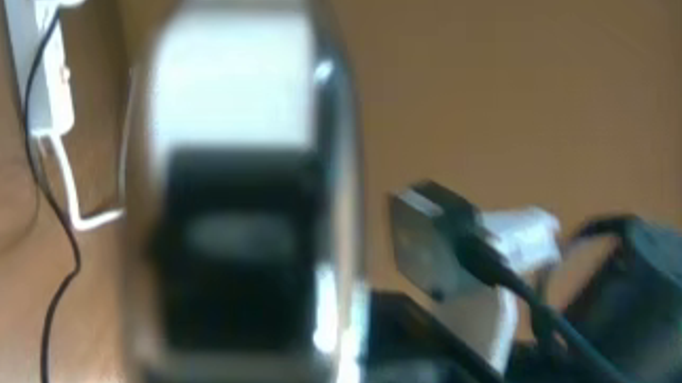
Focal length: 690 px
Estimate the camera's range to the spot at pixel <102, 62>. A rough figure will do.
Answer:
78 cm
Estimate the camera's range to the spot at pixel <420, 309>. A rough figure will do.
Answer:
34 cm
Estimate the camera's range to the spot at pixel <416, 233>. A rough figure will do.
Answer:
32 cm
Estimate the camera's range to the spot at pixel <460, 58>. A rough figure will do.
Answer:
93 cm
Estimate the camera's range to the spot at pixel <483, 278>. A rough figure will do.
Answer:
31 cm
